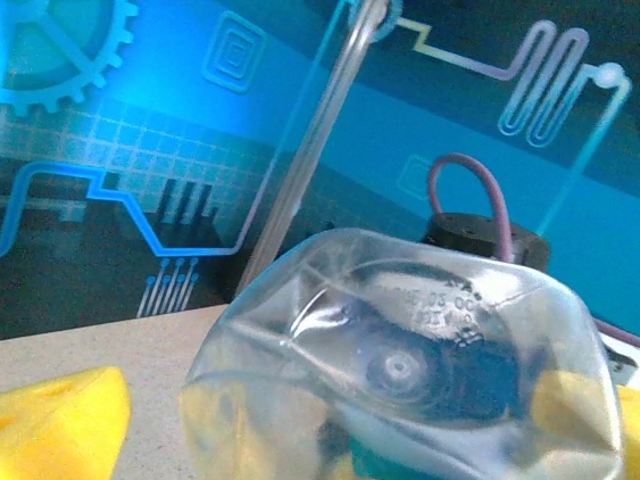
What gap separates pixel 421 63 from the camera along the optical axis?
0.865m

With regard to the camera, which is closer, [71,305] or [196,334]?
[71,305]

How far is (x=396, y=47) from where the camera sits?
89.2cm

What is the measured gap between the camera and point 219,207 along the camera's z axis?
89.9cm

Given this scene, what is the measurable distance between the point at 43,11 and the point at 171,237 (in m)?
0.424

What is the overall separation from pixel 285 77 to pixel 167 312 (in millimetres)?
537

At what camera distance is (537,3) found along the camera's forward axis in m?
0.752

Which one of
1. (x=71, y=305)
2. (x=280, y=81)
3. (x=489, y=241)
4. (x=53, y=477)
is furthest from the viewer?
(x=280, y=81)

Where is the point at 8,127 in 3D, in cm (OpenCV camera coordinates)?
(-38.7, -13.9, 54.2)

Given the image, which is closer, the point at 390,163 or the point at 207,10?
the point at 207,10

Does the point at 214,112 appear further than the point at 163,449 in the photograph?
Yes

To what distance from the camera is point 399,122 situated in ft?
2.934

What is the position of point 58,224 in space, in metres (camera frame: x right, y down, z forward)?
(-0.389, -0.023, 0.653)

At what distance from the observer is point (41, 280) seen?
2.216ft

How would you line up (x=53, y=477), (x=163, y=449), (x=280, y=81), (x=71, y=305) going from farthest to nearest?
(x=280, y=81) → (x=71, y=305) → (x=163, y=449) → (x=53, y=477)

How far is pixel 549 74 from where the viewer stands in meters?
0.744

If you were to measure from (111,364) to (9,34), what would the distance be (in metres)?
0.495

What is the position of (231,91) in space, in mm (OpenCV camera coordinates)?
(-156, -262, 775)

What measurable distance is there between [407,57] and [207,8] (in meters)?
0.410

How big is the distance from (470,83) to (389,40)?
0.199 m

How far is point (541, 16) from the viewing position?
0.748m

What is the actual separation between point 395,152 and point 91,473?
873 millimetres

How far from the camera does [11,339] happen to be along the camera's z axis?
68.2 cm
